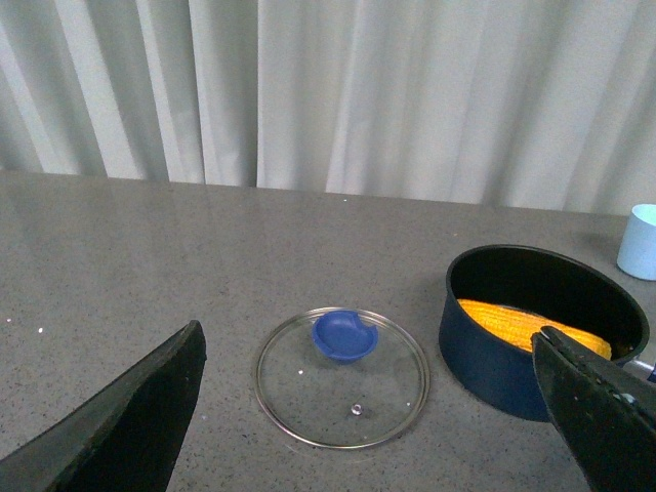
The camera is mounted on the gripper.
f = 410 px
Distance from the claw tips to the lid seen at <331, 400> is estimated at 29 centimeters.
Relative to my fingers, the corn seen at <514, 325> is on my right.
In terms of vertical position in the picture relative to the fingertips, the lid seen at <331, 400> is further down.
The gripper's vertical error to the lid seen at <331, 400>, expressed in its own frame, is 23 centimeters down.
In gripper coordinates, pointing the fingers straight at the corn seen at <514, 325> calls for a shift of 18 centimeters right and 20 centimeters down.
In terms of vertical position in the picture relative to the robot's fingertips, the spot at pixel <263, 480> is further down.
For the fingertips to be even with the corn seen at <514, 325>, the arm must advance 24 centimeters.
